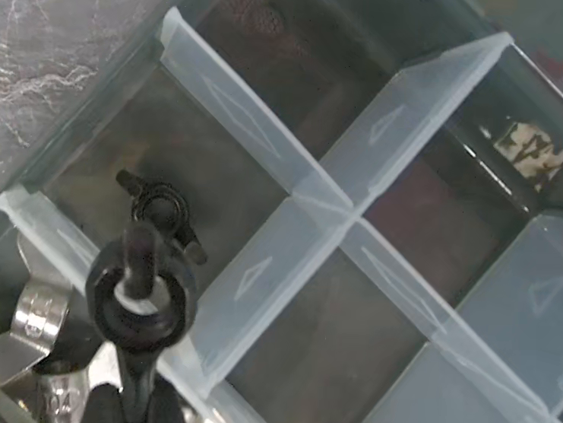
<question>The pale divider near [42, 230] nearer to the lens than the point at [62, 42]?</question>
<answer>Yes</answer>
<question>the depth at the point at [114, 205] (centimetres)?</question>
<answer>18.2</answer>
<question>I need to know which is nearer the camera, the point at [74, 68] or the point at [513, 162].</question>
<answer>point at [74, 68]</answer>
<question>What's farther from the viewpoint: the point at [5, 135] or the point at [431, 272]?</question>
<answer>point at [431, 272]</answer>
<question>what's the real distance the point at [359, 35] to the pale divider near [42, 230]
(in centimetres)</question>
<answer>13.7</answer>
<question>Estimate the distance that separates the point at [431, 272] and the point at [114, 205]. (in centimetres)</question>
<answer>12.3</answer>
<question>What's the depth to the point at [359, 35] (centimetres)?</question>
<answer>20.4</answer>
